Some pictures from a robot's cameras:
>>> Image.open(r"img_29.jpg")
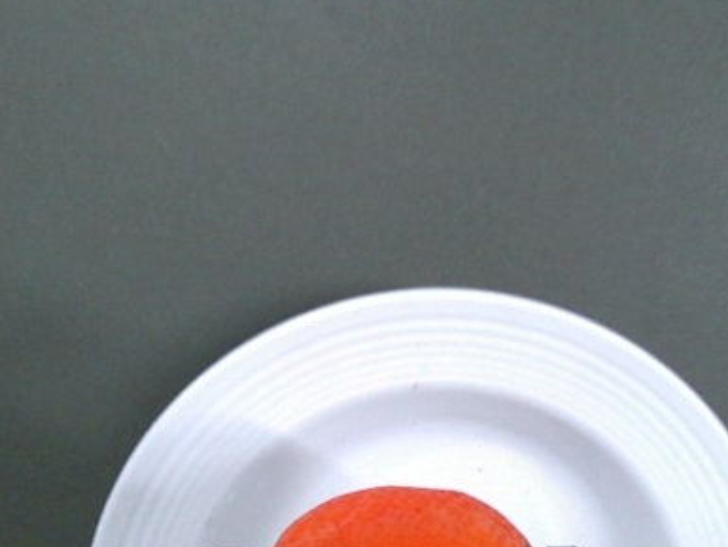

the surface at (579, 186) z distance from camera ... 248 millimetres.
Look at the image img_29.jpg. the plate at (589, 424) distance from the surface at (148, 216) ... 161 millimetres.
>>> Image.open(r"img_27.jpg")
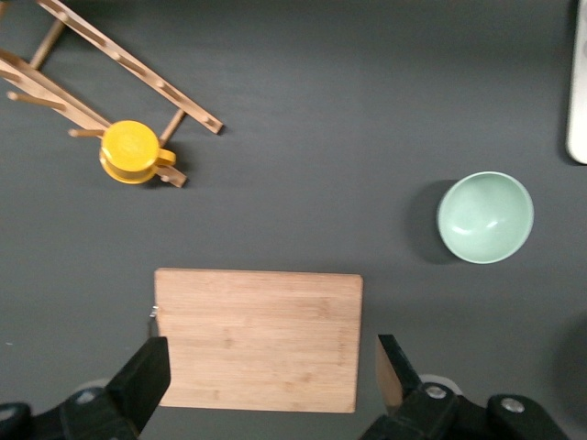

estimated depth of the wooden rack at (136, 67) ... 477 millimetres.
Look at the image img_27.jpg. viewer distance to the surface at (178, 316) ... 580 millimetres.
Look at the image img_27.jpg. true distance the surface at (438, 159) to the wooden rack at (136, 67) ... 461 millimetres.
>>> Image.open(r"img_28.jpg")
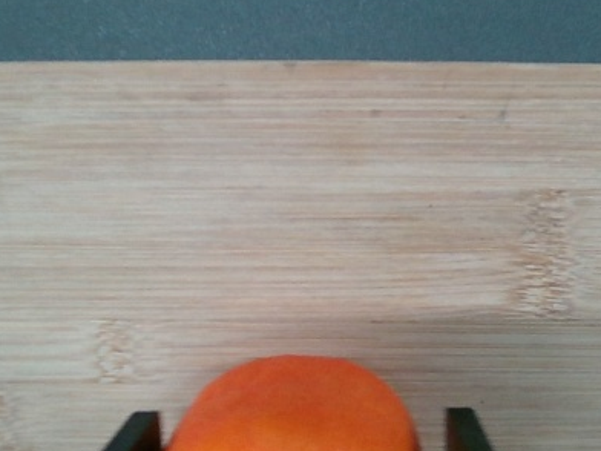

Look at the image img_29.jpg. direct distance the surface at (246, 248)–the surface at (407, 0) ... 98 millimetres.
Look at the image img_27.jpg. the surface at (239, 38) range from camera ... 535 millimetres.
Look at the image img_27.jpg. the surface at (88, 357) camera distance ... 603 millimetres.
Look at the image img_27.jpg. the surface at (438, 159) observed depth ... 557 millimetres.
